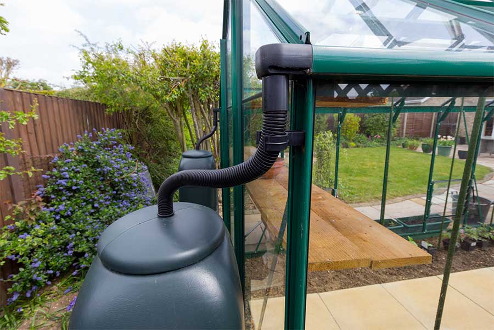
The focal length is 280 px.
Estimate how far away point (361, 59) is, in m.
0.543
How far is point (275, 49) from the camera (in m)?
0.530
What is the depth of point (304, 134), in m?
0.608
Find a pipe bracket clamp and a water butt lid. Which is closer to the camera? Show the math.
Pipe bracket clamp: at (282, 140), depth ≈ 58.4 cm
Water butt lid: at (160, 239), depth ≈ 67.8 cm
Comparison: 58.4 < 67.8
Closer: pipe bracket clamp
